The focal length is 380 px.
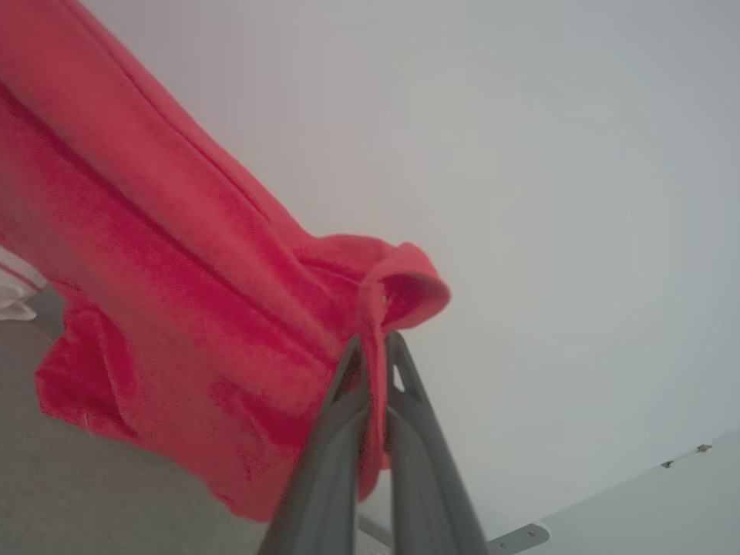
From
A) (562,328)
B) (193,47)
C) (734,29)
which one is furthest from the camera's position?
(562,328)

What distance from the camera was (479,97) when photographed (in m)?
0.214

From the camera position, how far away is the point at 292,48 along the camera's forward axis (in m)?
0.218

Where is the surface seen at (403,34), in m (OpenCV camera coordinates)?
(0.018, -0.132, 0.205)

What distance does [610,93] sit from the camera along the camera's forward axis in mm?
201

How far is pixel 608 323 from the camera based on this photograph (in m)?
0.273

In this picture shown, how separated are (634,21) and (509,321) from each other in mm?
192

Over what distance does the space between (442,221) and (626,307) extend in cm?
14.1

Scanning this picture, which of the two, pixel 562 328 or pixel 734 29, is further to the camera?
pixel 562 328

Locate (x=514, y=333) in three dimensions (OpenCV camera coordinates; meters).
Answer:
(0.110, 0.043, 0.293)

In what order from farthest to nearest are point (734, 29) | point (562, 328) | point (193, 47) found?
point (562, 328), point (193, 47), point (734, 29)

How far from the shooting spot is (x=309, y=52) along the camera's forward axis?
21.8 cm

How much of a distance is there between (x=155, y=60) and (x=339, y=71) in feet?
0.394

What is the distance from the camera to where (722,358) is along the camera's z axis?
27.2 cm

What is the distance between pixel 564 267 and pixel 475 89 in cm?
12.9

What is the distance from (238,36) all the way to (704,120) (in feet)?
0.860

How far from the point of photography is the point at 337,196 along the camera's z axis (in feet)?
0.854

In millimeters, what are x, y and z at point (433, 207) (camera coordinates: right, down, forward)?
(42, -46, 252)

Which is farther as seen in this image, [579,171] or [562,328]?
[562,328]

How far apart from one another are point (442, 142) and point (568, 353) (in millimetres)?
190

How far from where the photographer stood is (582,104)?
0.676ft

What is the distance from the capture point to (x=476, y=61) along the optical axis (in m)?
0.205
